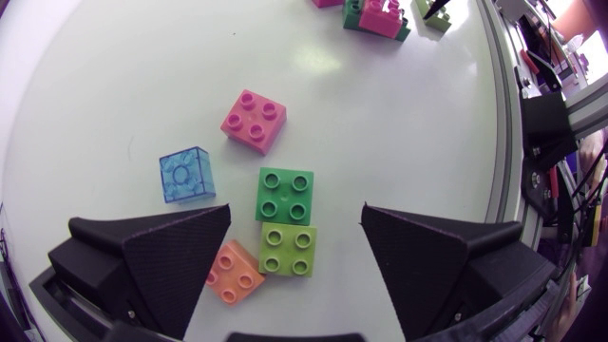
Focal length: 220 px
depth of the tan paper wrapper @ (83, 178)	no tan paper wrapper in this image
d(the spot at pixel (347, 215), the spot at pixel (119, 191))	18 cm
